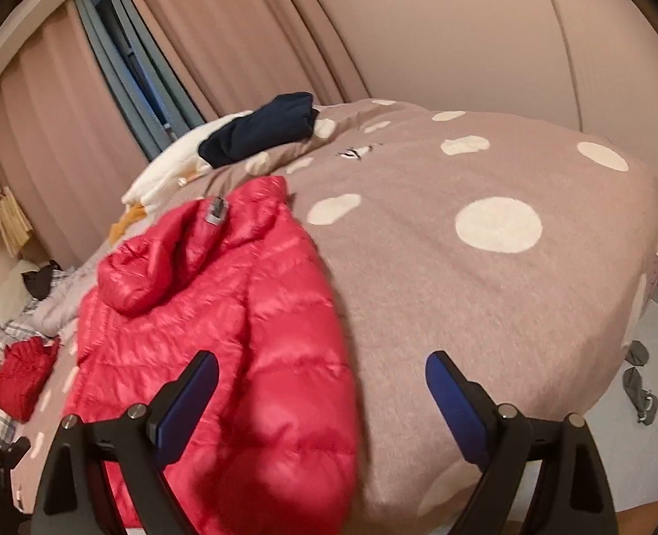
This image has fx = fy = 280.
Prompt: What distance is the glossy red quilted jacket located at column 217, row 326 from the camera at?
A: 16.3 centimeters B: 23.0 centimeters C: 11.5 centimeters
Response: A

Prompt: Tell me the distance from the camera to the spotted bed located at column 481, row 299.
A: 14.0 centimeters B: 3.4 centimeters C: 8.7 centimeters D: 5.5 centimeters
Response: A

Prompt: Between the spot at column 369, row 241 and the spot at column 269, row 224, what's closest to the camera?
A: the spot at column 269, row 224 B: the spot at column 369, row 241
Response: B

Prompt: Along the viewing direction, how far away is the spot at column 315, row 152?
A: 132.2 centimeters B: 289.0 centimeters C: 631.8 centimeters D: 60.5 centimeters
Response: D

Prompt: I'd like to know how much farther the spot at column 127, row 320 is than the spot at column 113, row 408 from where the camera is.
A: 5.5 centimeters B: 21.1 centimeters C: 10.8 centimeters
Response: C

